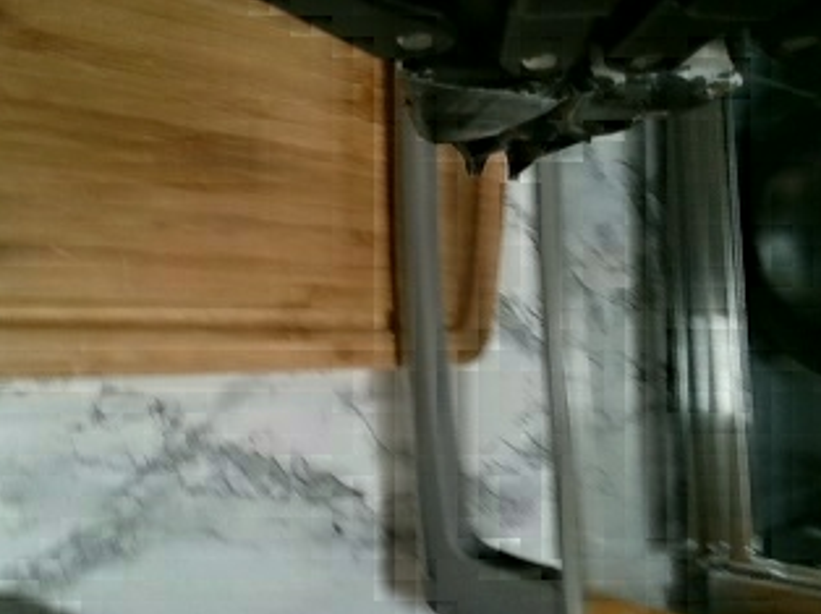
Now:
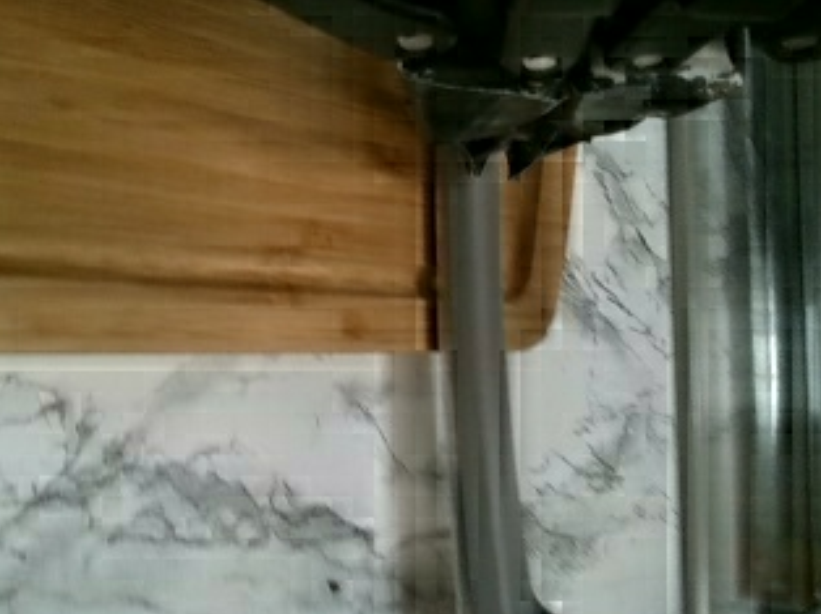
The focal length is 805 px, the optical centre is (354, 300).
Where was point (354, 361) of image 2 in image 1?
[347, 377]
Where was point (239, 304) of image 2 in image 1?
[269, 341]
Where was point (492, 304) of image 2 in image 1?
[437, 334]
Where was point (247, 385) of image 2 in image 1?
[275, 394]
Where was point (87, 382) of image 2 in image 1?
[176, 393]
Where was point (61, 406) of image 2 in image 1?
[161, 409]
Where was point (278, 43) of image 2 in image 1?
[289, 171]
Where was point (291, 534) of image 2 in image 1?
[308, 493]
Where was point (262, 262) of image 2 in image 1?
[283, 313]
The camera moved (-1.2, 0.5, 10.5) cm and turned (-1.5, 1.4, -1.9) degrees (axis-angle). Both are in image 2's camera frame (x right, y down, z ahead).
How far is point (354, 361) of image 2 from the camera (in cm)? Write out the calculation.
Same point in image 1: (347, 377)
Lens distortion: small
With the camera's turn undone = (347, 377) rotated by (1.5, -1.4, 1.9) degrees = (325, 355)
Parallax in x = 325 − 354 = -29 px
Pixels from centre = 325 − 354 = -29 px
Depth = (focal length × move right − pixels from centre × move ahead) / parallax = (805 × (-1.2) − (-29) × 10.5) / (-29) = (-966 − (-304.5)) / (-29) = -661.5 / (-29) = 22.8 cm
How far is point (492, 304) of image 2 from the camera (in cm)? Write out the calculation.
Same point in image 1: (437, 334)
Lens distortion: small
With the camera's turn undone = (437, 334) rotated by (1.5, -1.4, 1.9) degrees = (416, 315)
Parallax in x = 416 − 492 = -76 px
Pixels from centre = 416 − 354 = 62 px
Depth = (focal length × move right − pixels from centre × move ahead) / parallax = (805 × (-1.2) − 62 × 10.5) / (-76) = (-966 − 651) / (-76) = -1617 / (-76) = 21.3 cm
